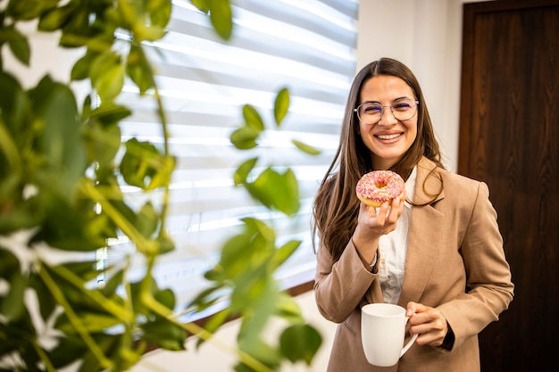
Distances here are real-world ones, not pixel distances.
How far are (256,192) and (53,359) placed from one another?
19 centimetres

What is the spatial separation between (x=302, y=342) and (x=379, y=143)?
1.20 m

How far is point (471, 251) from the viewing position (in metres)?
1.45

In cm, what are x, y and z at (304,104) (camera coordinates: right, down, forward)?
(12, -38, 260)

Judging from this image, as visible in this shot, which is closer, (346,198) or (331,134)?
(346,198)

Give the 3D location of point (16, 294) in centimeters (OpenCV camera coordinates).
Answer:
(-15, 6, 31)

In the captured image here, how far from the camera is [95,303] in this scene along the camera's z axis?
0.37m

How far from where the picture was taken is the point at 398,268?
1497 millimetres

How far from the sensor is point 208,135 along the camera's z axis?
2.00 meters

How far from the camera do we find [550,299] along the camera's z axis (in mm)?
3189

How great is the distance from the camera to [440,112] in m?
3.31

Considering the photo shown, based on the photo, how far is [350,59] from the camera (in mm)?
2850

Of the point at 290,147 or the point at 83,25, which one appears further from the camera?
the point at 290,147

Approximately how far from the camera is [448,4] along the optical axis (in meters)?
3.40

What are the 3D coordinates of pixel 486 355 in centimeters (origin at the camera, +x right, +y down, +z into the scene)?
(125, 102, 335)

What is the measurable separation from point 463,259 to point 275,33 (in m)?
1.31

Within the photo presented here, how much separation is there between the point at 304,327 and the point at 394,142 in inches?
47.2

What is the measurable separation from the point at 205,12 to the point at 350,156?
1.16 m

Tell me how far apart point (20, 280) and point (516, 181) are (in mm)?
3325

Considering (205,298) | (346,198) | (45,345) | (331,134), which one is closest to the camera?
(205,298)

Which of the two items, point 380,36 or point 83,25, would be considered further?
point 380,36

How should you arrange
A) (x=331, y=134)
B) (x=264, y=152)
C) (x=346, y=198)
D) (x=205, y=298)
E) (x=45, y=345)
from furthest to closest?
1. (x=331, y=134)
2. (x=264, y=152)
3. (x=346, y=198)
4. (x=45, y=345)
5. (x=205, y=298)

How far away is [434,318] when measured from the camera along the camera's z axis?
1.30 m
